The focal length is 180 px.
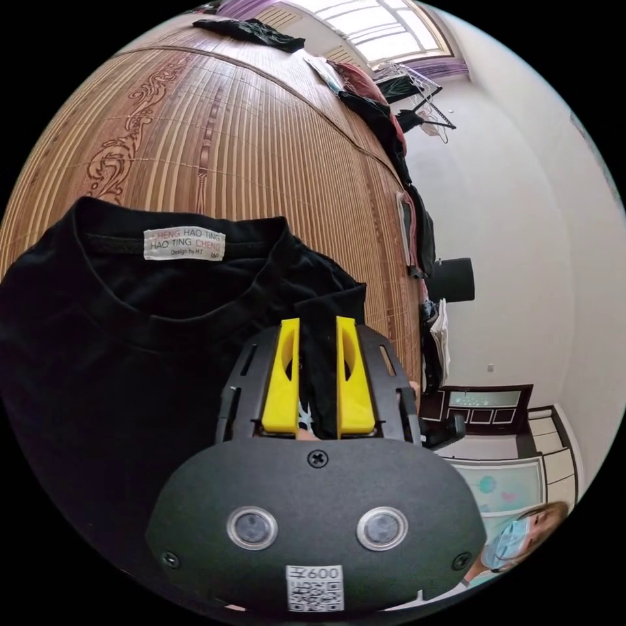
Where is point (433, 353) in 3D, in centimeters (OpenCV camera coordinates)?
(69.6, 20.6, 96.7)

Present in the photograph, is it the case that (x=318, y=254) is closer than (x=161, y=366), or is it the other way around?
(x=161, y=366)

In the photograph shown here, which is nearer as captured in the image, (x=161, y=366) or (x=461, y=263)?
(x=161, y=366)

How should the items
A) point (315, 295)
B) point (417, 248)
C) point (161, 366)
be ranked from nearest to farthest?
point (161, 366) < point (315, 295) < point (417, 248)

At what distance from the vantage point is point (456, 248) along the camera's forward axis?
2.28m

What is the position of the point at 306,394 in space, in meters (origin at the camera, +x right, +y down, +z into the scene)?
(-0.018, 0.123, 0.286)

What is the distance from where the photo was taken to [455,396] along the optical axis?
275.8 centimetres

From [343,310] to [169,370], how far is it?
0.986 feet

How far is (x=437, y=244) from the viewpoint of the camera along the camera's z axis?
2401 mm

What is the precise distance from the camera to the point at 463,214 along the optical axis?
6.793 feet

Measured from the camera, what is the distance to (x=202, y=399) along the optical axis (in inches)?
6.10

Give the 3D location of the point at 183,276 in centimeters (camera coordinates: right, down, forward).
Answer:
(-12.3, -3.9, 13.9)

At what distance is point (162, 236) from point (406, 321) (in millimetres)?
739

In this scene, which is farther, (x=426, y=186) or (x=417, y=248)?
(x=426, y=186)

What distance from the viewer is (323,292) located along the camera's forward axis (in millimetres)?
316

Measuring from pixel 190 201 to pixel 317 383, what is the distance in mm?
314

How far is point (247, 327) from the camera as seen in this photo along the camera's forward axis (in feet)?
0.66

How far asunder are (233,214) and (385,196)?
631 millimetres

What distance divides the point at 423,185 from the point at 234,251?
146.45 inches

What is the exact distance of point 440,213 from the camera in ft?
7.61

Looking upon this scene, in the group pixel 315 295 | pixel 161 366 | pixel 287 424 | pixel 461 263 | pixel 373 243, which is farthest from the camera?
pixel 461 263

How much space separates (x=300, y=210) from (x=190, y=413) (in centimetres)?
33.1

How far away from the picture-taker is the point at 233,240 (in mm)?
181
